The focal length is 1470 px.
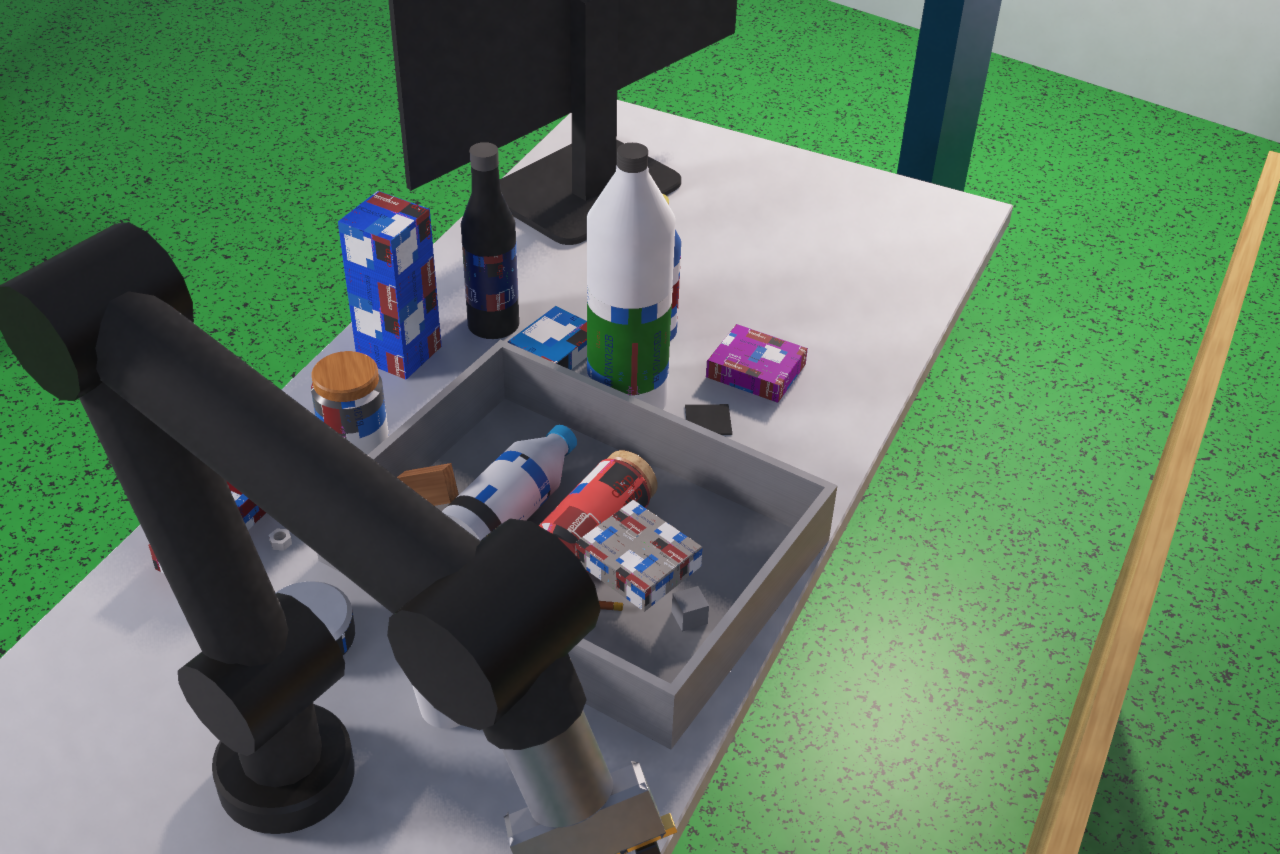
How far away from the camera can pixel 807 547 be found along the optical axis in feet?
4.596

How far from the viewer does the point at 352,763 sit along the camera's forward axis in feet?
4.031

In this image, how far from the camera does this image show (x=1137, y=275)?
311.0 cm

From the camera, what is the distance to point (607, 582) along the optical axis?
1343 mm

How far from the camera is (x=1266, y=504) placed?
260.3 centimetres

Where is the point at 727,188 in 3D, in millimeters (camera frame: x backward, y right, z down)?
(-1930, 115, -313)

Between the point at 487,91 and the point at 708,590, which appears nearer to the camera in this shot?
the point at 708,590

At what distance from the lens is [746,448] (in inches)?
56.91

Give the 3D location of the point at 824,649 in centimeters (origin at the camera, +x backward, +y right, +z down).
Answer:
(-233.5, 29.3, 35.3)

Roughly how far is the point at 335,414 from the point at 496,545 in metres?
0.615

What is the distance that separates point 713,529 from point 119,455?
2.071 feet

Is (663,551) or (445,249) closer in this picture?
(663,551)

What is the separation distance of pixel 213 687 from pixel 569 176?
3.303 ft

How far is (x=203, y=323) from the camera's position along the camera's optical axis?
2.918 meters

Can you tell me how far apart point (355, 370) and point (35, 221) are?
2.039 metres

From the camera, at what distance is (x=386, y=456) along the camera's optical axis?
1.440 meters

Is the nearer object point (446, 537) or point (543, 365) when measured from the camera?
point (446, 537)
